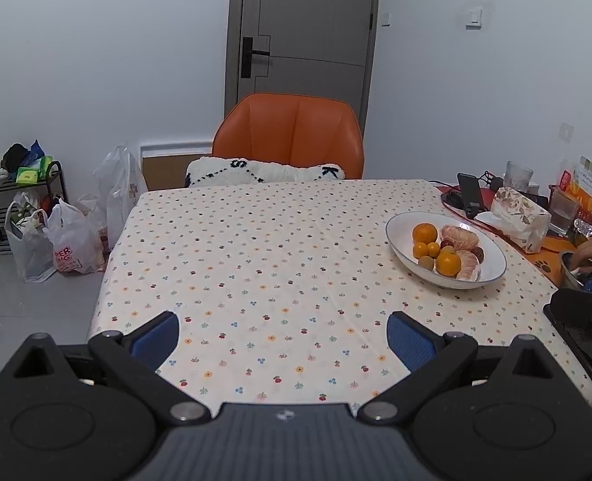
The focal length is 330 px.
[request] What's the distance between the spot at pixel (491,101) and the table near (244,260)? No need to be exact. Reply in plain English.
[reply] The estimated distance from the table near (244,260) to the spot at pixel (491,101) is 115 cm.
[request] What's the distance between the orange chair near (290,136) and the spot at pixel (13,161)? No need to be exact. Reply in plain English.
[reply] The estimated distance from the spot at pixel (13,161) to the orange chair near (290,136) is 153 cm.
[request] What's the distance between the spot at pixel (56,79) and the spot at pixel (182,266)? No need to be exact. Reply in plain English.
[reply] The estimated distance from the spot at pixel (182,266) to the spot at pixel (56,79) is 168 cm.
[request] What's the distance between the spot at pixel (55,20) and the spot at pixel (485,124)? No need to be exact. Reply in plain English.
[reply] The estimated distance from the spot at pixel (485,124) to the spot at pixel (55,20) is 214 cm.
[request] distance from camera to the spot at pixel (485,124)? No need to be exact. Reply in plain English.
[reply] Measured from the camera, the spot at pixel (485,124) is 108 cm away.
